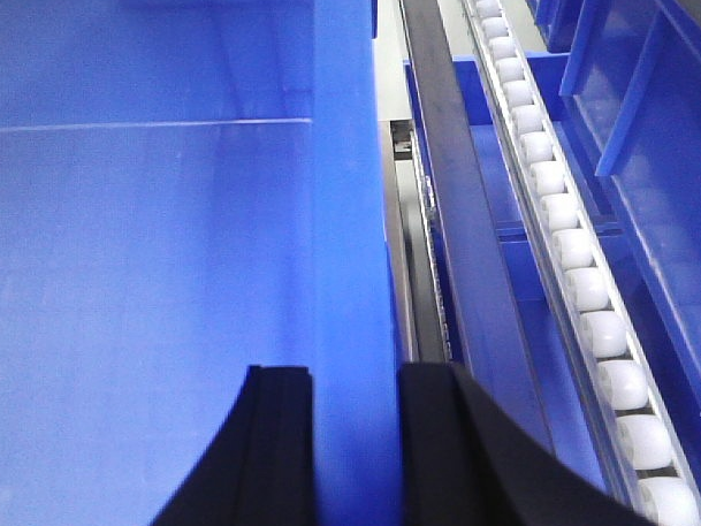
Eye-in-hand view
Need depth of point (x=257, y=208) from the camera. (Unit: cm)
Approximately 30.3 cm.

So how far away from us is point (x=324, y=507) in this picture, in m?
I'd estimate 0.095 m.

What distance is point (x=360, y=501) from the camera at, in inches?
3.7 in, roughly.

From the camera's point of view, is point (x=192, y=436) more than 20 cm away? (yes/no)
yes

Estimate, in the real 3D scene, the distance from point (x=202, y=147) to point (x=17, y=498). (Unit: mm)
Approximately 190 mm.

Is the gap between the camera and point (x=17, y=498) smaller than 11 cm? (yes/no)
no

